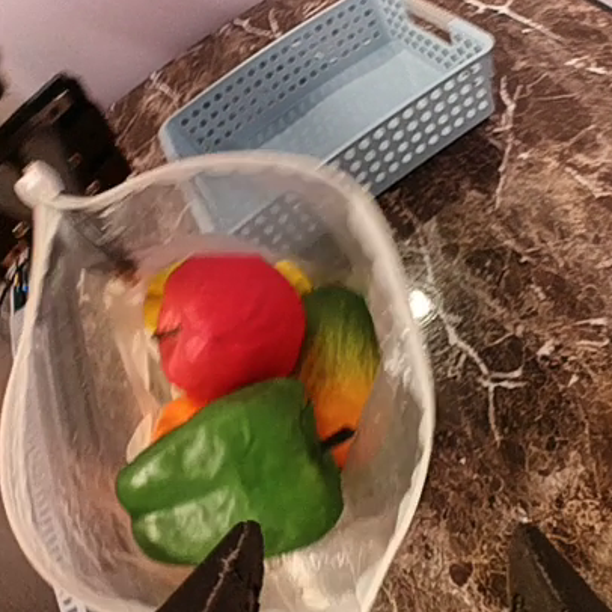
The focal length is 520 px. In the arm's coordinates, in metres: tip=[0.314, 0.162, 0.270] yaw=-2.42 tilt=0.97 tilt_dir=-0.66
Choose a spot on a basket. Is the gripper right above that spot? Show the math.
Basket: pixel (413, 121)
Spot straight below the gripper: (489, 543)
Gap right in the image ~ -0.028 m
Gap up in the image ~ 0.322 m
Image right, in the arm's axes = (cos(yaw), sin(yaw)) = (cos(-2.42), sin(-2.42)) = (-0.751, -0.661)
Image up, in the arm's axes = (-sin(yaw), cos(yaw)) = (0.661, -0.751)
Move = gap right * image right + gap up * image up = -0.028 * (-0.751, -0.661) + 0.322 * (0.661, -0.751) = (0.234, -0.223) m
Goal = tip + move = (0.314, 0.162) + (0.234, -0.223) = (0.548, -0.061) m
Length of the move = sqrt(0.234**2 + (-0.223)**2) = 0.323 m
Lined up (within 0.02 m)? 0.323 >= 0.02, so no
